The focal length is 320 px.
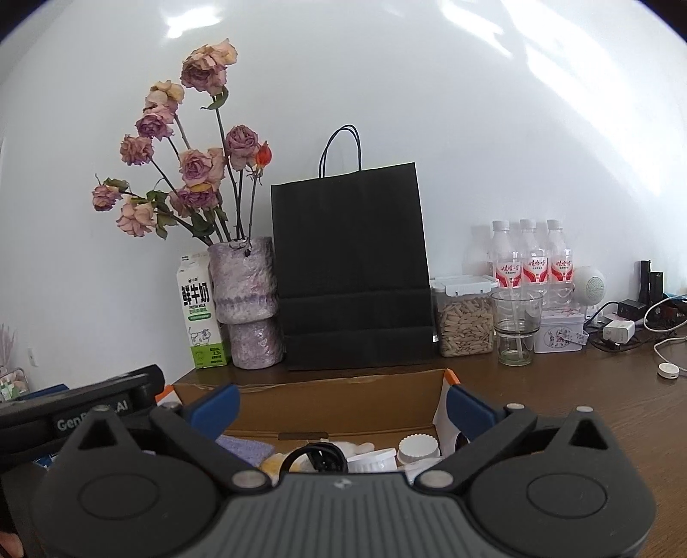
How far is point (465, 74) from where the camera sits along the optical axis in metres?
0.49

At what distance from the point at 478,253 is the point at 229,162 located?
1.554ft

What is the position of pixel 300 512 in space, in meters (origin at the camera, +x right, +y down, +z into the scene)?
(-0.007, 0.035, 0.046)

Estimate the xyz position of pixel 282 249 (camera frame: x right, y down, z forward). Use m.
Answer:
(-0.103, -0.101, 0.524)

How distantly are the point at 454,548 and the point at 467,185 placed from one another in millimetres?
617

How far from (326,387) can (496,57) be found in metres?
0.73

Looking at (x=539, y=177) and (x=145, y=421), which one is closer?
(x=145, y=421)

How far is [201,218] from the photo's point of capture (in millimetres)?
531

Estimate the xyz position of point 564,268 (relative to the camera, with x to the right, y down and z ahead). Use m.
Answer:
(0.421, -0.078, 0.502)

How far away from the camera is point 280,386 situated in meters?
0.33

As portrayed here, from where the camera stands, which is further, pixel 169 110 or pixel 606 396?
pixel 169 110

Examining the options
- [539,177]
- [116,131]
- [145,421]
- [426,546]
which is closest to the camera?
[426,546]

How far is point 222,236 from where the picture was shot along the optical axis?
1.851ft

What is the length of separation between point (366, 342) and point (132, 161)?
539mm

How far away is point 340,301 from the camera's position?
1.714 feet

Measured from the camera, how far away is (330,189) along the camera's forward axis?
0.50 meters

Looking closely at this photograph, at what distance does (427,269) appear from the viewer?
0.48m

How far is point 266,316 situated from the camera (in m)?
0.56

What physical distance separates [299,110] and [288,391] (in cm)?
54.4

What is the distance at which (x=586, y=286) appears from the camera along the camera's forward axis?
487 mm

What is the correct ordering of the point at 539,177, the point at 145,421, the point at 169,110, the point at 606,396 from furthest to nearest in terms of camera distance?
the point at 539,177 → the point at 169,110 → the point at 606,396 → the point at 145,421

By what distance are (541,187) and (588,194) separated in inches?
4.95

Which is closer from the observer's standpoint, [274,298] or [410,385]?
[410,385]
